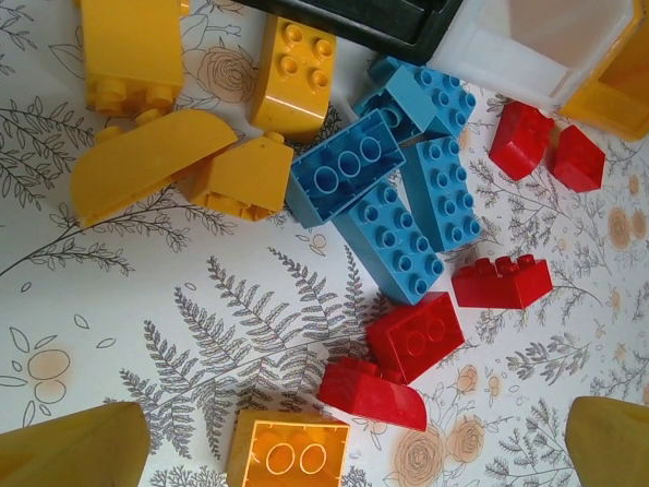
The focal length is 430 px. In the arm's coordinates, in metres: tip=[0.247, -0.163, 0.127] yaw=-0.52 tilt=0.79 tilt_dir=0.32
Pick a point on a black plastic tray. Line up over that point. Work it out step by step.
Black plastic tray: at (369, 22)
Spot straight below the gripper: (213, 363)
Error right in the image ≈ 0.058 m
Error up in the image ≈ 0.159 m
Image right, in the arm's axes = (cos(yaw), sin(yaw)) = (cos(-0.52), sin(-0.52)) = (0.868, -0.497)
Image up, in the arm's axes = (-sin(yaw), cos(yaw)) = (0.497, 0.868)
Move = error right × image right + error up × image up = 0.058 × (0.868, -0.497) + 0.159 × (0.497, 0.868) = (0.129, 0.109) m
Target = tip + move = (0.247, -0.163) + (0.129, 0.109) = (0.376, -0.054) m
Distance to move = √(0.129² + 0.109²) = 0.169 m
Already lined up (within 0.02 m)? 0.169 ≥ 0.02, so no
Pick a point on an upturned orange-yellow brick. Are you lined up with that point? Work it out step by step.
Upturned orange-yellow brick: at (289, 453)
Spot straight below the gripper: (213, 363)
Error right in the image ≈ 0.028 m
Error up in the image ≈ -0.039 m
Image right, in the arm's axes = (cos(yaw), sin(yaw)) = (cos(-0.52), sin(-0.52)) = (0.868, -0.497)
Image up, in the arm's axes = (-sin(yaw), cos(yaw)) = (0.497, 0.868)
Move = error right × image right + error up × image up = 0.028 × (0.868, -0.497) + (-0.039) × (0.497, 0.868) = (0.005, -0.048) m
Target = tip + move = (0.247, -0.163) + (0.005, -0.048) = (0.252, -0.211) m
Distance to move = √(0.005² + (-0.048)²) = 0.048 m
Lined up (within 0.02 m)? 0.048 ≥ 0.02, so no
